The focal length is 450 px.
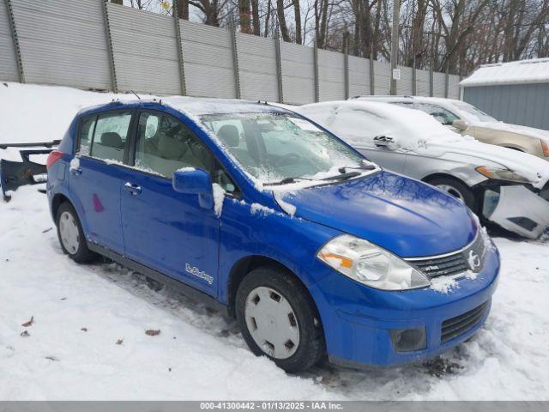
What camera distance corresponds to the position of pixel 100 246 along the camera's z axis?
162 inches

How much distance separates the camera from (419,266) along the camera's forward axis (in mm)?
2453

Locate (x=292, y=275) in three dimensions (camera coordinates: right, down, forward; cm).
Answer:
(10, 40, 260)

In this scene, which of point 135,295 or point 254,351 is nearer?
point 254,351

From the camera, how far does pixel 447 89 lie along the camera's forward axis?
27.4m

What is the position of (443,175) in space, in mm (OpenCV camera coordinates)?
(2021, -363, 5359)

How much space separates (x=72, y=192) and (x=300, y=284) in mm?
2793

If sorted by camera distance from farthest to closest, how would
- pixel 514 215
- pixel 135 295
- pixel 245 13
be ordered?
1. pixel 245 13
2. pixel 514 215
3. pixel 135 295

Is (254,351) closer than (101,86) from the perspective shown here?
Yes

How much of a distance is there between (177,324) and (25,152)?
4.98 metres

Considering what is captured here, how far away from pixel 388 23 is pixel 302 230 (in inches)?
1320

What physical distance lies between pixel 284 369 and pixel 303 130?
1972mm

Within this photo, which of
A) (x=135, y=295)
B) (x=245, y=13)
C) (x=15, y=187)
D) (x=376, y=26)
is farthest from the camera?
(x=376, y=26)

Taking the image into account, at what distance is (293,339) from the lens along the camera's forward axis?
263cm

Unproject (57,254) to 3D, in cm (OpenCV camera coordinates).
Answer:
(-230, 51, 475)

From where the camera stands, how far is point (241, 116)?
3.56 m

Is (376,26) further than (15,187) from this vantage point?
Yes

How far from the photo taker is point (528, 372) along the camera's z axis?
2.71 meters

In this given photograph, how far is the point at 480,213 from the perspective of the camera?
16.6 ft

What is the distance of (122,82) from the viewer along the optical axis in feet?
43.5

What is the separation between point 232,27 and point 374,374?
604 inches

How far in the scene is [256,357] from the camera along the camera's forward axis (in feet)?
9.35

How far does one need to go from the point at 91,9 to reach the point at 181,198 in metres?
11.7
